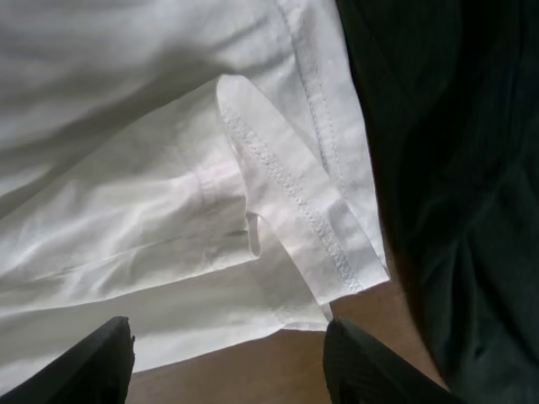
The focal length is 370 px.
- Which side edge of the frame is the dark grey garment at (472, 67) farthest from: right or left?
- left
- From the middle of the image, which direction, right or left, should a sideways sweep go so that it meets the dark grey garment at (472, 67) on its way to the border?
- right
